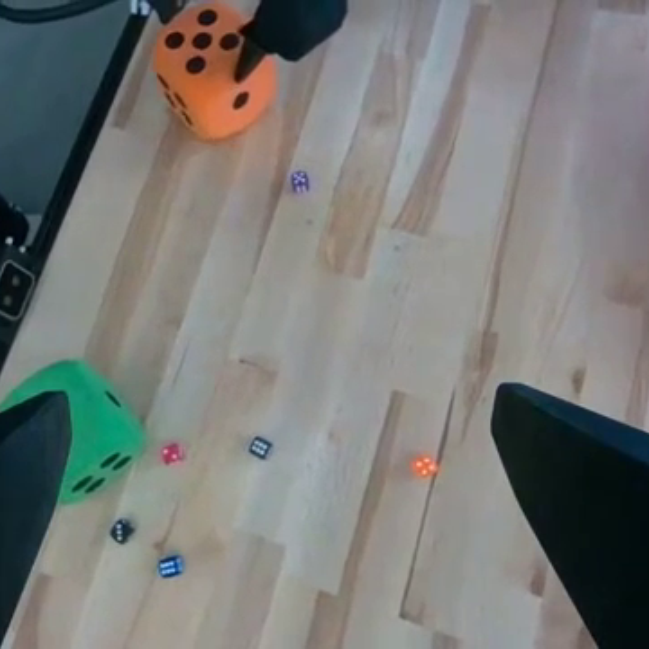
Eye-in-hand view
Input: To bring the bright green die @ [109, 440] to the tiny purple die @ [301, 182], should the robot move it toward the left or the right side of the image?
Output: right
Input: The orange die @ [217, 105] is where the bright green die @ [109, 440] has to end up. Which way does it move, left or right?
Output: right
Input: Looking from the bright green die @ [109, 440] in the image, is the orange die @ [217, 105] up or down?
Output: up
Input: Where is the bright green die @ [109, 440] vertically in the frame compared to the tiny purple die @ [301, 182], up or down?
Output: down
